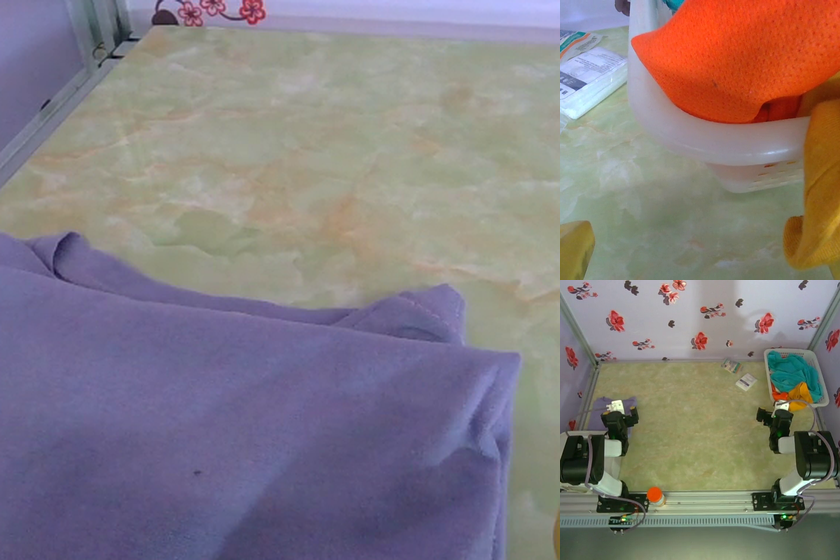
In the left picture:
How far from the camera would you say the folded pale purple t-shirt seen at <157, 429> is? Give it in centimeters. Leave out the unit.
15.6
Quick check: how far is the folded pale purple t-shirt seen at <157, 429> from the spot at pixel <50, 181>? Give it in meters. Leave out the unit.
0.184
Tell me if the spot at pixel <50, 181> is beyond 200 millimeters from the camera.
yes
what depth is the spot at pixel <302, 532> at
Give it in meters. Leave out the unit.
0.137
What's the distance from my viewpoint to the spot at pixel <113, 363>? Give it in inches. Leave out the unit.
6.7
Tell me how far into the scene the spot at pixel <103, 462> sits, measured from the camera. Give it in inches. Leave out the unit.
5.9
